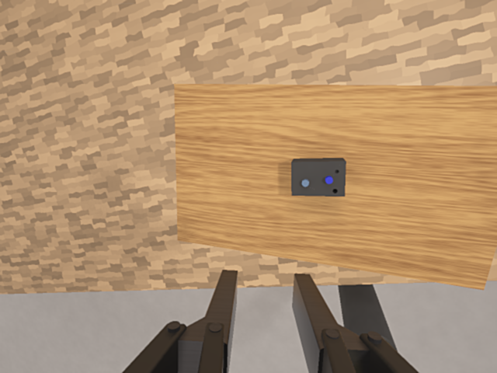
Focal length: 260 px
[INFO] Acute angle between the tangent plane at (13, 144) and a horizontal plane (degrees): 0 degrees
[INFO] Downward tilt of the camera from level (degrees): 71 degrees
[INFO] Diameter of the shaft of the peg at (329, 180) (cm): 1.1 centimeters
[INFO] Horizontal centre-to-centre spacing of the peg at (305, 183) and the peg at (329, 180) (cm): 3.7 centimeters
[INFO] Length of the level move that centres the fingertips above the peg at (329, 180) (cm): 4.9 centimeters
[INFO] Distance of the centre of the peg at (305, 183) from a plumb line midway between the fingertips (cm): 1.3 centimeters
